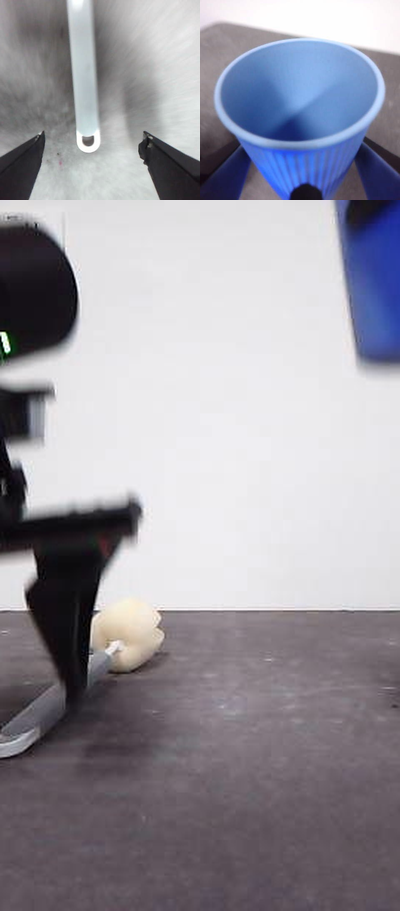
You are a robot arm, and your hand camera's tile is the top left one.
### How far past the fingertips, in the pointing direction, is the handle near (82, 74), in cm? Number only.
4.7

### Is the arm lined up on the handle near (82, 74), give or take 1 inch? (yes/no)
No.

